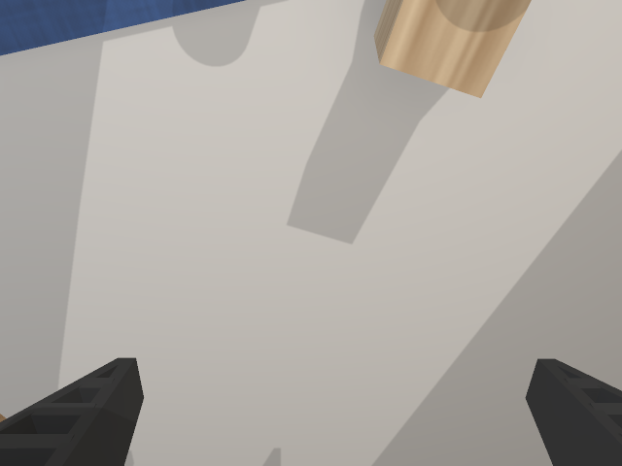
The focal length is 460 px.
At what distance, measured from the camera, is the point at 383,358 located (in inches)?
11.63

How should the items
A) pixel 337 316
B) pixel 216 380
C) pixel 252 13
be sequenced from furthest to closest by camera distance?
pixel 216 380 > pixel 337 316 > pixel 252 13

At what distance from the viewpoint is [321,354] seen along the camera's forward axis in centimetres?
29.8

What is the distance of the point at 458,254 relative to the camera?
24.7 centimetres

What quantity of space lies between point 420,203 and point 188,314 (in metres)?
0.157

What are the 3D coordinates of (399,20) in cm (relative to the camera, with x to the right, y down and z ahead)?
(2.7, -6.5, 14.0)

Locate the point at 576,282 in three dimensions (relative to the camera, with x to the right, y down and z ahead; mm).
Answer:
(146, 27, 251)

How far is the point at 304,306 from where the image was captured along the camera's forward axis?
276 millimetres

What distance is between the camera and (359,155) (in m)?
0.221

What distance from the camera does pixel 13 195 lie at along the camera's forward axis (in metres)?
0.248

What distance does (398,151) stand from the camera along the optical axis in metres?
0.218

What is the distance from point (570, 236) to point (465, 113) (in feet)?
0.295

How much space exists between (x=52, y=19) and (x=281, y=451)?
1.060ft

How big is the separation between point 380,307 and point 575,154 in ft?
0.423

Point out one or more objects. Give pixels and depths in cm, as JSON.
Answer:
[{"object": "block", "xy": [448, 39], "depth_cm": 14.2}]

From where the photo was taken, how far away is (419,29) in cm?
14.1

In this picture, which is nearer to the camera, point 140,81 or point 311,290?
point 140,81

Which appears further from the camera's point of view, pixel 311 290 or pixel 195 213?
pixel 311 290
